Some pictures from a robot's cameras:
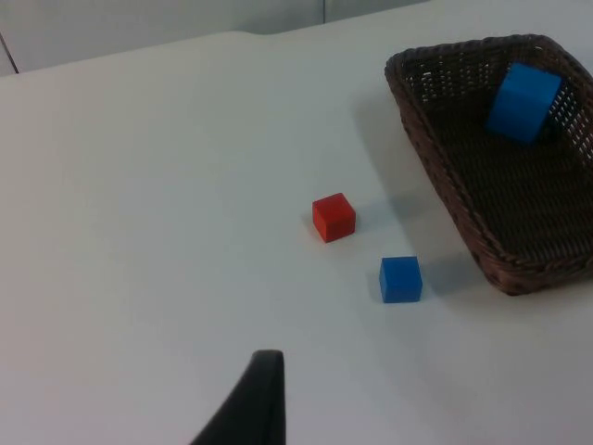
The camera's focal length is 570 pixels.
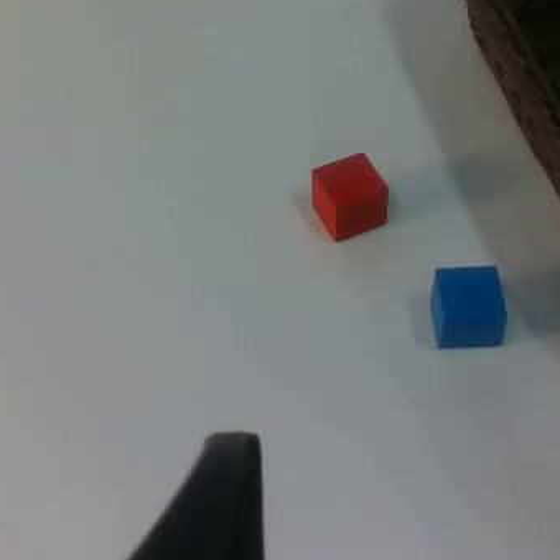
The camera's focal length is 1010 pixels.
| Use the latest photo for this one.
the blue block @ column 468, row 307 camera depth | 0.451m |
